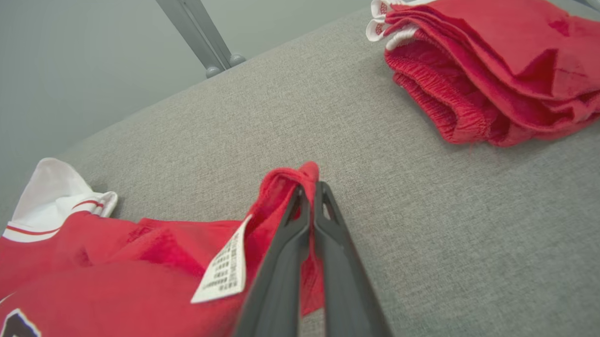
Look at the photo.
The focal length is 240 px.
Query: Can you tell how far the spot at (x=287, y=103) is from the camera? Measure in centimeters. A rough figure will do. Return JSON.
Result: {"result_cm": 24}
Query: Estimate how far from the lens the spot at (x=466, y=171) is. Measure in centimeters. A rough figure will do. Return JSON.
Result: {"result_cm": 16}
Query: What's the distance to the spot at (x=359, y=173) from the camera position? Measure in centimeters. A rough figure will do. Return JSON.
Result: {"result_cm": 18}
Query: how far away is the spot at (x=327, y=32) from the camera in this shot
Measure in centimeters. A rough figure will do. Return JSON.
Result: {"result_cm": 31}
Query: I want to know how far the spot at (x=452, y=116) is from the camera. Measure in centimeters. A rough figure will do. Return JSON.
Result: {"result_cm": 17}
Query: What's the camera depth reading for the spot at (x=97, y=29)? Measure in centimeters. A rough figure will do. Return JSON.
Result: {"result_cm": 48}
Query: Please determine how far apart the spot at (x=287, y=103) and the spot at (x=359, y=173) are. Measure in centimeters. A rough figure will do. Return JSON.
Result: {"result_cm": 11}
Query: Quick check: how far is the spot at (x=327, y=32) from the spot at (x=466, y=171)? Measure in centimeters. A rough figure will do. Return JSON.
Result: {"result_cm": 25}
